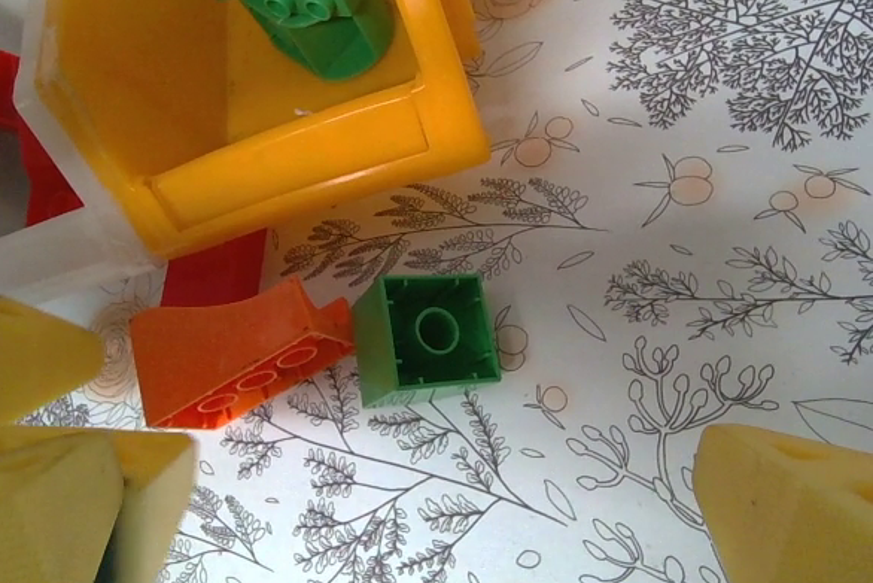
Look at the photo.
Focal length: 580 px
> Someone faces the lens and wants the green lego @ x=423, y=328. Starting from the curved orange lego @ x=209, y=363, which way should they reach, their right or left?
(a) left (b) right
(a) left
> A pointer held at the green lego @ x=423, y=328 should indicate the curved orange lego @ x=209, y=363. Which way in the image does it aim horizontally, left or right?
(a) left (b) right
(a) left
